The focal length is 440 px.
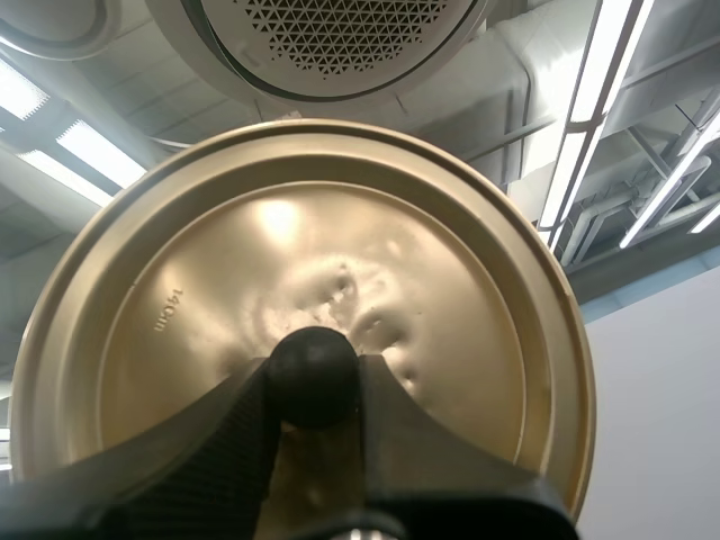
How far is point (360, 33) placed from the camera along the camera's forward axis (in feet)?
4.051

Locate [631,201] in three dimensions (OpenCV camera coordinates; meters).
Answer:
(2.494, -0.632, 4.104)

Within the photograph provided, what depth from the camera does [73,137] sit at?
128.0 centimetres

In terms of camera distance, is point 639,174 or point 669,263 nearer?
point 639,174

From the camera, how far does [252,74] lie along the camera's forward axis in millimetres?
1224

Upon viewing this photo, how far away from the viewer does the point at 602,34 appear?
66.38 inches

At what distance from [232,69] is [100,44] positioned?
1.079ft

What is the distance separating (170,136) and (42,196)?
65.8cm

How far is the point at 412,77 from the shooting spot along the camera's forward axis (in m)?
1.439

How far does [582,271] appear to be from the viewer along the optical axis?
5113 mm

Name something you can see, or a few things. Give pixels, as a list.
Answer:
- gold lid (225, 294)

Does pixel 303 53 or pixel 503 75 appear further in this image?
pixel 503 75

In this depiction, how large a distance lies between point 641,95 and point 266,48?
2102mm

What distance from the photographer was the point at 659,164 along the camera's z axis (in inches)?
140.91

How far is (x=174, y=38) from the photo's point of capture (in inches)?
43.26

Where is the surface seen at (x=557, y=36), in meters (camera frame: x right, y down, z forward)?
(0.860, -1.055, 1.967)

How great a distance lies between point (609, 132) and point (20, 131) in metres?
2.741

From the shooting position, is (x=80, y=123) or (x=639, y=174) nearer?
(x=80, y=123)
